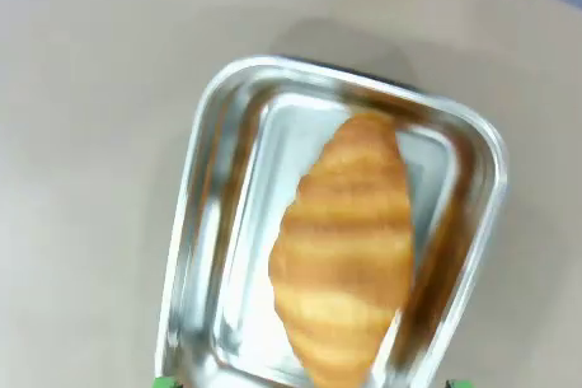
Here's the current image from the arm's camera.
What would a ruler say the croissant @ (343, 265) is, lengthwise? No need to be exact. 4 in
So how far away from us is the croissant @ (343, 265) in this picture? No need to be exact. 8 in
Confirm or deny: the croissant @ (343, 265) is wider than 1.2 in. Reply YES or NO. YES
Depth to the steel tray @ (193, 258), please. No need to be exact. 9 in
